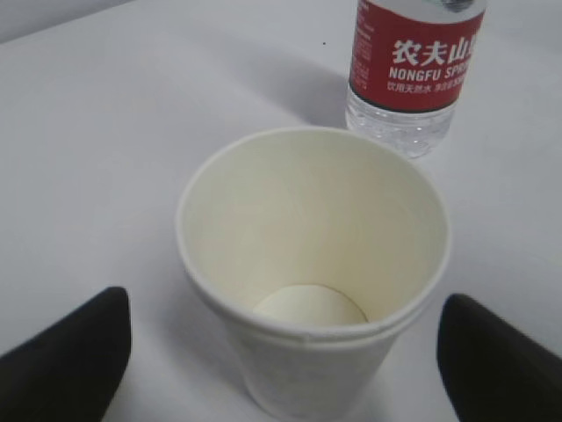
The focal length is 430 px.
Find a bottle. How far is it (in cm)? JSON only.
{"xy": [413, 44], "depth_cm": 20.6}
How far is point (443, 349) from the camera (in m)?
0.117
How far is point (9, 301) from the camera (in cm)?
19.0
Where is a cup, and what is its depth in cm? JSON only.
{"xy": [314, 233], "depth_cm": 16.5}
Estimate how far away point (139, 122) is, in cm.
28.8
